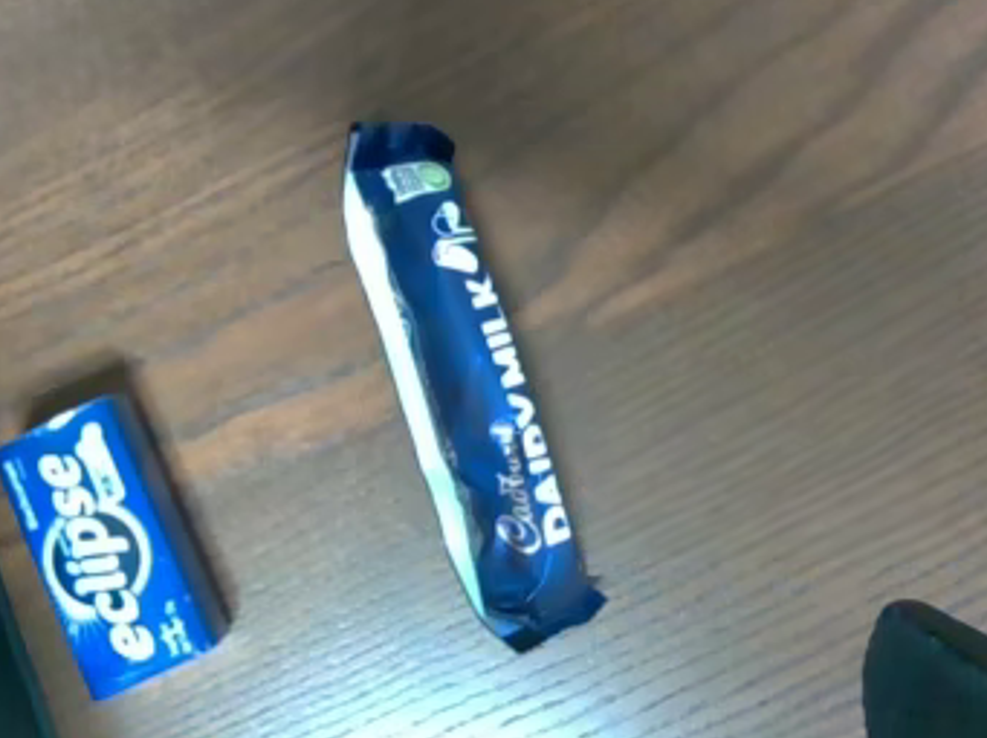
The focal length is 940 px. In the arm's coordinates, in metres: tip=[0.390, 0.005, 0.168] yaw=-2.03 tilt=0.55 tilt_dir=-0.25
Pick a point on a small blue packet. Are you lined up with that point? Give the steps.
Small blue packet: at (455, 366)
Going straight down, the gripper lands at: (471, 533)
Offset right in the picture ≈ -0.004 m
Offset up in the picture ≈ 0.044 m
Picture right, in the arm's axes = (cos(yaw), sin(yaw)) = (cos(-2.03), sin(-2.03)) = (-0.443, -0.896)
Picture up, in the arm's axes = (-sin(yaw), cos(yaw)) = (0.896, -0.443)
Move = offset right × picture right + offset up × picture up = -0.004 × (-0.443, -0.896) + 0.044 × (0.896, -0.443) = (0.041, -0.016) m
New position = tip + move = (0.390, 0.005) + (0.041, -0.016) = (0.431, -0.011) m
Length of the move = √(0.041² + (-0.016)²) = 0.044 m
Lined up (within 0.02 m)? 0.044 ≥ 0.02, so no
